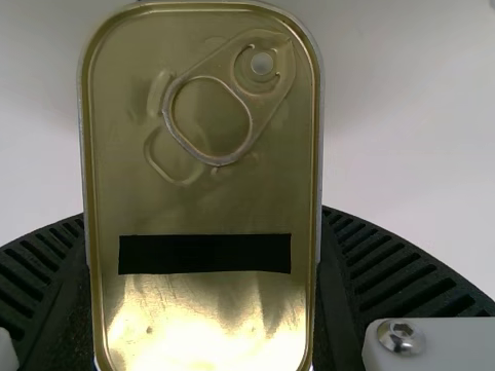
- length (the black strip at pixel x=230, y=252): 1.5 inches
